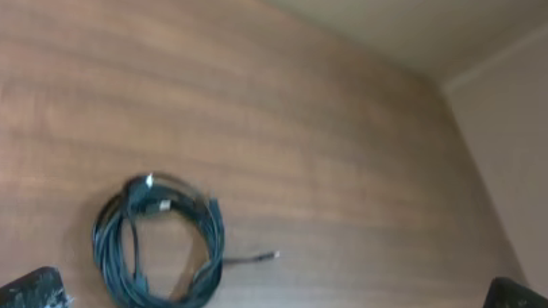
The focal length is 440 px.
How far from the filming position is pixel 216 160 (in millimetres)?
498

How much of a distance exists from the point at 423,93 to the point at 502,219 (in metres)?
0.329

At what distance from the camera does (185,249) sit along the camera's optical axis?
0.421 metres

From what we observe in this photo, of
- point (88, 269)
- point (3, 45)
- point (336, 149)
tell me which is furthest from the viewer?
point (336, 149)

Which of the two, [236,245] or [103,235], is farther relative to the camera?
[236,245]

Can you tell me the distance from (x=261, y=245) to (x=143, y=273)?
140 mm

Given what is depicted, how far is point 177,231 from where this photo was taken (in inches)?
16.66

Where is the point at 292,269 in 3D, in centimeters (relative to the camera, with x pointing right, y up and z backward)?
(2.1, -12.9, -49.6)

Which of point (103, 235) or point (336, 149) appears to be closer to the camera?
point (103, 235)

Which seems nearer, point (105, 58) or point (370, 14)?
point (105, 58)

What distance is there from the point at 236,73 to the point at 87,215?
0.959 ft

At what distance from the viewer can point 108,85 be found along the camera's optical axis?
0.449 metres

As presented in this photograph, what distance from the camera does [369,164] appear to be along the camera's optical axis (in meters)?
0.704

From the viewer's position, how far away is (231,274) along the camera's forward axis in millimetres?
441

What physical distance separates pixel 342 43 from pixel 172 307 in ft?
2.033

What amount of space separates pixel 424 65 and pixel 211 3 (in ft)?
1.966

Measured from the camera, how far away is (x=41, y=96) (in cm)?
39.6

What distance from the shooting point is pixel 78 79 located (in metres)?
0.430

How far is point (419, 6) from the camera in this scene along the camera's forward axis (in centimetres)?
83.3

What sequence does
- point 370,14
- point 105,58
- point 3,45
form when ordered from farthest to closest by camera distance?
point 370,14
point 105,58
point 3,45

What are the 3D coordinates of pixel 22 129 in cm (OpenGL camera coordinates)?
(-21.3, 2.1, -37.2)

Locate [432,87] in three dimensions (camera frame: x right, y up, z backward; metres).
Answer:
(0.387, 0.163, -1.057)

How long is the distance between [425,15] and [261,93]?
456 millimetres
